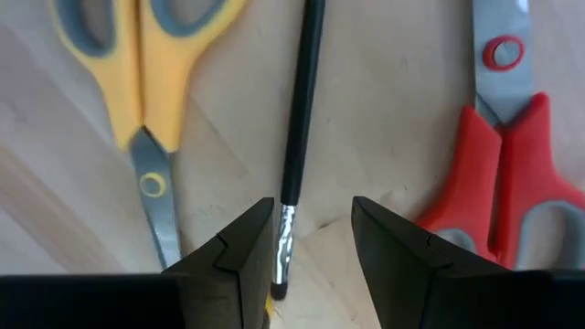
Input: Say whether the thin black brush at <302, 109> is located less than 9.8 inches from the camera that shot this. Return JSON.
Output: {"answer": true}
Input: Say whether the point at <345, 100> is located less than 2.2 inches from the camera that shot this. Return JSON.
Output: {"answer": false}
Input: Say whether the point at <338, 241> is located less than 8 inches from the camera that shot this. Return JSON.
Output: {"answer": true}
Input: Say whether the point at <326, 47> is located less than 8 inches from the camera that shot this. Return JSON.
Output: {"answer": true}
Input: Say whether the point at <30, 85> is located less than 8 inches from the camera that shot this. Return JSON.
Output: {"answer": true}
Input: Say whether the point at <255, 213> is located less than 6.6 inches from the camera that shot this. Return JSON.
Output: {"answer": true}
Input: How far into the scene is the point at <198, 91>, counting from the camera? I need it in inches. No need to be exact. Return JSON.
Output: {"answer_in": 5}
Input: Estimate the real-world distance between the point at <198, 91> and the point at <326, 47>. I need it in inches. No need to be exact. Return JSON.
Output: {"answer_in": 2}
